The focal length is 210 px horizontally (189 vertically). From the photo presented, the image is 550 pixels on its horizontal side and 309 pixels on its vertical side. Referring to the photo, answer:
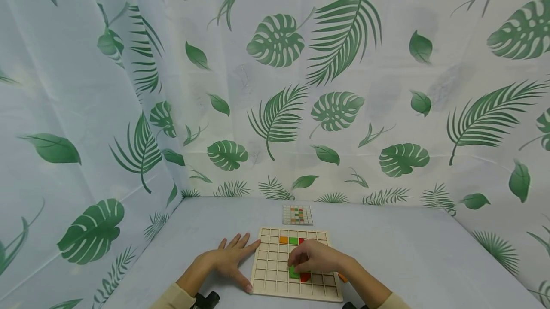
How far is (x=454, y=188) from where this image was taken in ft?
2.360

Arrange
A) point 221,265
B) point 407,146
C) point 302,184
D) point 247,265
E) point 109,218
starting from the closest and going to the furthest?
point 109,218 < point 221,265 < point 247,265 < point 407,146 < point 302,184

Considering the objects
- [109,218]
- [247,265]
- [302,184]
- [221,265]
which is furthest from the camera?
[302,184]

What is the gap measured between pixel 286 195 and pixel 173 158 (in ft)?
1.483

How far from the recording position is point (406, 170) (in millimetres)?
700

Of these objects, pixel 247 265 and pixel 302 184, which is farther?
pixel 302 184

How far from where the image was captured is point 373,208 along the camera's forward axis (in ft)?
2.569

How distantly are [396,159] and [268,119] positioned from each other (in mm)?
440

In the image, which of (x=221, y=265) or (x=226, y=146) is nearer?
(x=221, y=265)

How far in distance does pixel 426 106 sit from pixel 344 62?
274 millimetres

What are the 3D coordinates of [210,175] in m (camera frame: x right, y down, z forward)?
(-0.216, 0.088, 0.800)

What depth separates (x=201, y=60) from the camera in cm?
59.5

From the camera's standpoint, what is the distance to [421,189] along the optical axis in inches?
29.07

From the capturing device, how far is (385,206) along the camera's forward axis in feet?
2.627

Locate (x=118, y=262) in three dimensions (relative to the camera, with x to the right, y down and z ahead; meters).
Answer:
(-0.363, 0.294, 0.510)

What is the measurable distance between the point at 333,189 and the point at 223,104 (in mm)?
523

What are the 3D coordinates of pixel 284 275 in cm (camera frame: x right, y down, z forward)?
(4.6, 34.9, 54.1)

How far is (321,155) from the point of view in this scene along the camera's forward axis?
696mm

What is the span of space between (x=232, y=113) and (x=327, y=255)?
515 mm

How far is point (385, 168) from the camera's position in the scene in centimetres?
69.8

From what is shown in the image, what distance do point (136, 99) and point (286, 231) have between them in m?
0.585

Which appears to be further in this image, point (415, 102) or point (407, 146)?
point (407, 146)

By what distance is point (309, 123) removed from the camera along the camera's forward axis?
2.111 feet
